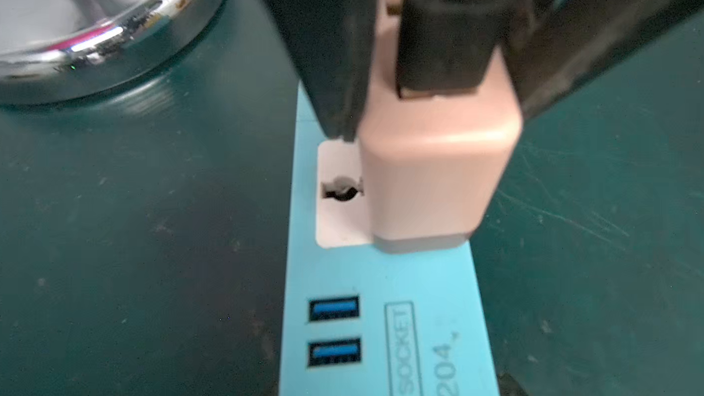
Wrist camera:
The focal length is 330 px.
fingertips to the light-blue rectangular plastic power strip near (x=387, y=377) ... 2.4 cm
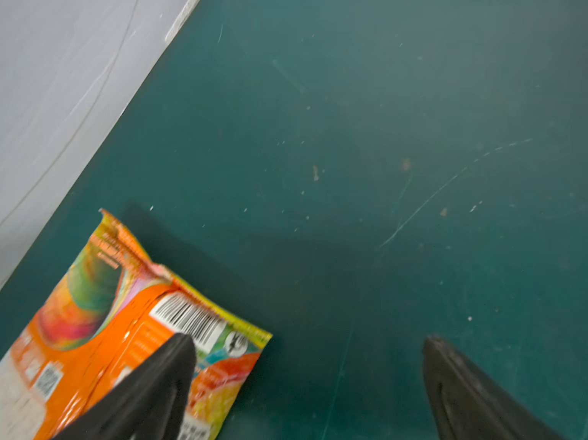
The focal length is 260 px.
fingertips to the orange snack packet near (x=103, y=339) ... 10.4 cm
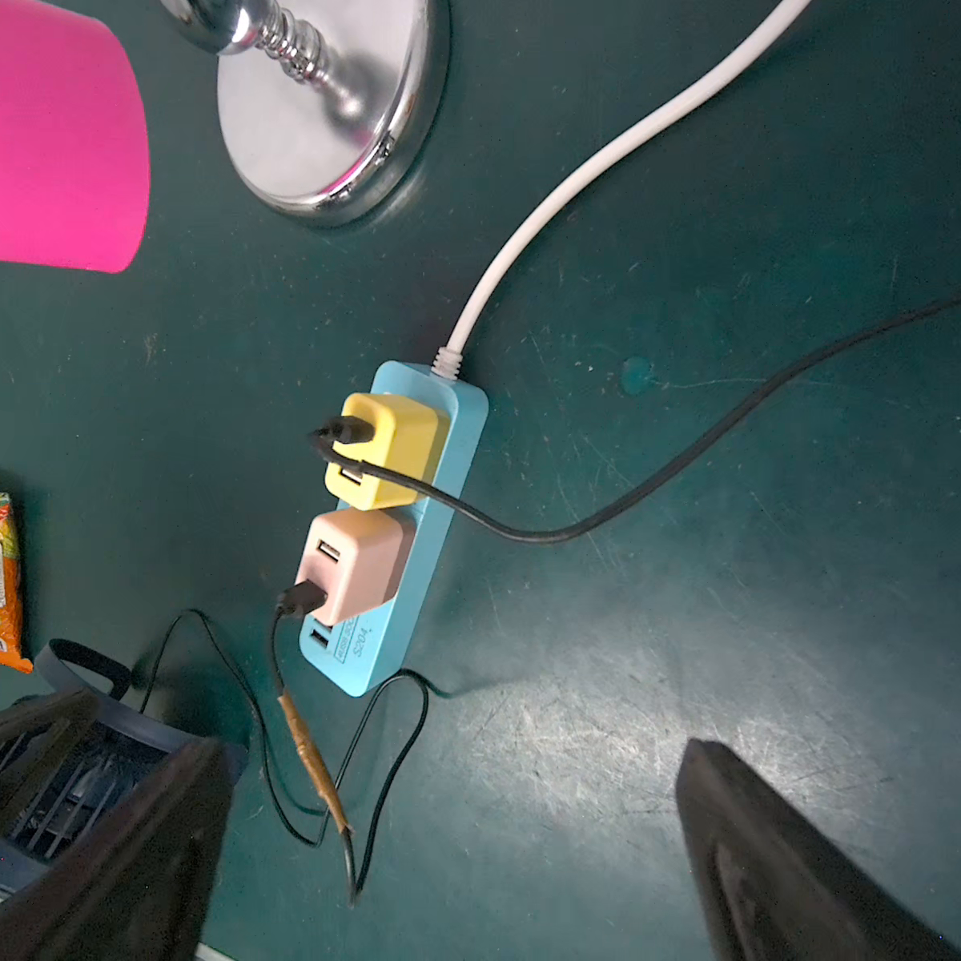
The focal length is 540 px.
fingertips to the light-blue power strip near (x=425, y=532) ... 17.4 cm
